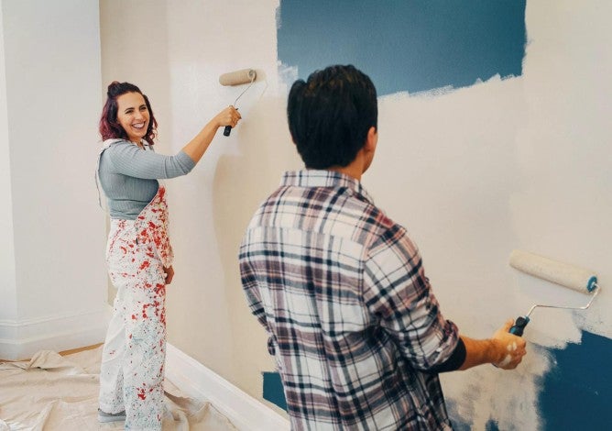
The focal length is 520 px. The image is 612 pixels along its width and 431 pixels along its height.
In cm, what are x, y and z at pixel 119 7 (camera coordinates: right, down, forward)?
(-96, -107, 269)

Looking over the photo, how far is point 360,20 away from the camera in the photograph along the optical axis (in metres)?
1.39

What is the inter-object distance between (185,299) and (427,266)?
137cm

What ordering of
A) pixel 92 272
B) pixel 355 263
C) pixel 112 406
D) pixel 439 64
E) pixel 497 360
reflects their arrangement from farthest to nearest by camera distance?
pixel 92 272 > pixel 112 406 > pixel 439 64 > pixel 497 360 > pixel 355 263

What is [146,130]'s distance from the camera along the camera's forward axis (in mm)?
1987

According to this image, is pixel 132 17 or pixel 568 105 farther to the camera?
pixel 132 17

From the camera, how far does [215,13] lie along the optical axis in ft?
6.39

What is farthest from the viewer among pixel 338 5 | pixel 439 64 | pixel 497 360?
pixel 338 5

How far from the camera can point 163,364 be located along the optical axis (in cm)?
198

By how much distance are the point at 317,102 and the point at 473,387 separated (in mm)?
821

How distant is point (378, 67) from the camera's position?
1.35 m

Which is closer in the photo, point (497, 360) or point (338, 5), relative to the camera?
point (497, 360)

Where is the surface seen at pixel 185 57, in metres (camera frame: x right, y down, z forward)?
(-0.50, -0.65, 2.16)

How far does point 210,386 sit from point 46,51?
1.94 metres

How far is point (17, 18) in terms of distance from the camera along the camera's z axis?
265cm

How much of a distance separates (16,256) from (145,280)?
48.9 inches

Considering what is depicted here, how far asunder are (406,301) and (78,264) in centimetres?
264

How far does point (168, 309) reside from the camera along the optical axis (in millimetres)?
2514

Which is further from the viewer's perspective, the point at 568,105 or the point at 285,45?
the point at 285,45

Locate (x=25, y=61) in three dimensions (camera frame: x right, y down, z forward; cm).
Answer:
(-145, -79, 270)

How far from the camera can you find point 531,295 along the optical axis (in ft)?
3.59

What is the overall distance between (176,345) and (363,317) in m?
1.87

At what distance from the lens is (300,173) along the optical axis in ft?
2.87
